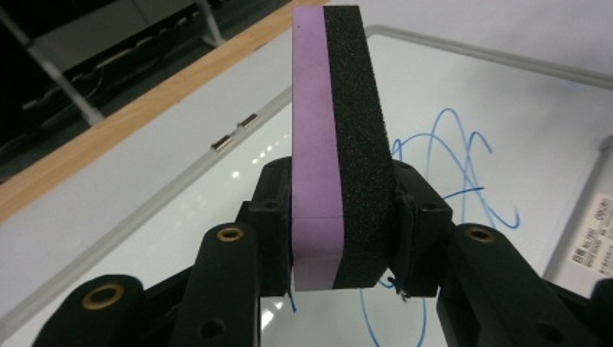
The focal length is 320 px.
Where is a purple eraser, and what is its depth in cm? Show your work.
Pixel: (318, 227)
Opposite edges: (292, 148), (336, 148)
Span in the image = 336 - 292 = 44 px
Physical span ≈ 1.1 cm
Depth = focal length × physical span / span in the image = 320 × 1.1 / 44 = 8.0 cm
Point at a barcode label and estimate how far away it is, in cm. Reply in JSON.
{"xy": [593, 246], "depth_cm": 17.0}
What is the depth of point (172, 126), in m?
0.326
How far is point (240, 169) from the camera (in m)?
0.259
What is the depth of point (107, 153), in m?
0.317
